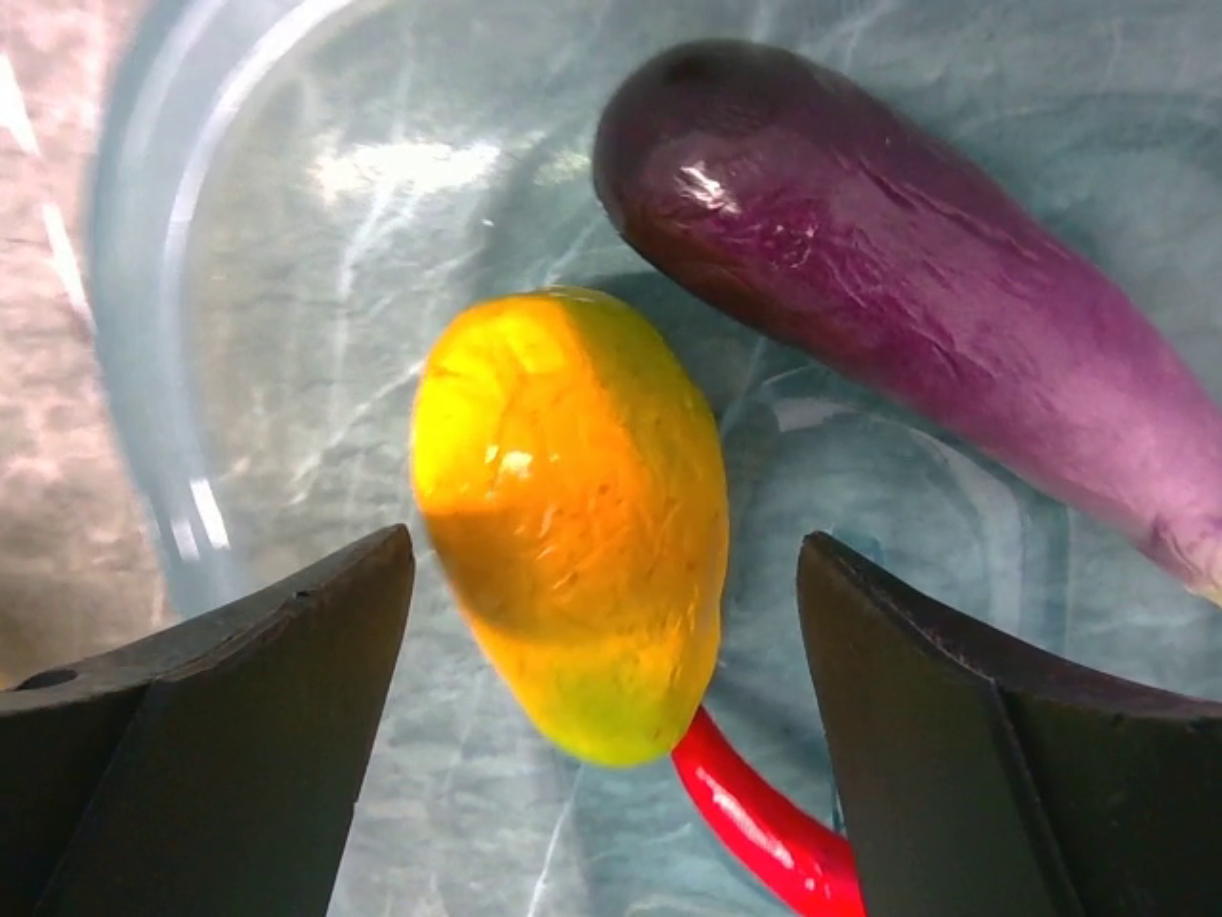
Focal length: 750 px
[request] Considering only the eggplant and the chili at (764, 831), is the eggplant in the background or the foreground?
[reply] the foreground
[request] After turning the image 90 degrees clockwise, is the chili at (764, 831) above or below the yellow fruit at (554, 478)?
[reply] below
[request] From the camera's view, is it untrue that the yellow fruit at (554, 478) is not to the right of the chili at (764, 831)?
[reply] no
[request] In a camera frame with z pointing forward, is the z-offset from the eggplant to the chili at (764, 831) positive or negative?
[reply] positive
